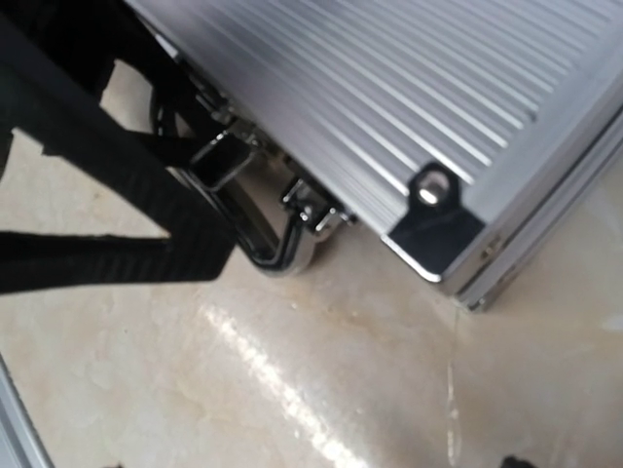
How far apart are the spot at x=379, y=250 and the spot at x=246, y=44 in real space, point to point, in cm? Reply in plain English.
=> The segment joining the spot at x=379, y=250 and the spot at x=246, y=44 has a length of 7.9 centimeters.
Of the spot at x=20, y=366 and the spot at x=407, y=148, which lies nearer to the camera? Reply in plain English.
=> Depth-wise, of the spot at x=20, y=366 and the spot at x=407, y=148, the nearer is the spot at x=407, y=148.
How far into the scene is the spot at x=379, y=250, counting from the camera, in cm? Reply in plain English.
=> The camera sees the spot at x=379, y=250 at a depth of 16.5 centimeters.
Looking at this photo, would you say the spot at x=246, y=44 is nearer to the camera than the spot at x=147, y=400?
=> Yes
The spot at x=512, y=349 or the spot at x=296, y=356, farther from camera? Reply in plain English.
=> Checking the spot at x=512, y=349 against the spot at x=296, y=356, the farther from the camera turns out to be the spot at x=296, y=356.
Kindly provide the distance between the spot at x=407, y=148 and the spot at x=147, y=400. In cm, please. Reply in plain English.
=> Going straight from the spot at x=407, y=148 to the spot at x=147, y=400 covers 15.3 centimeters.
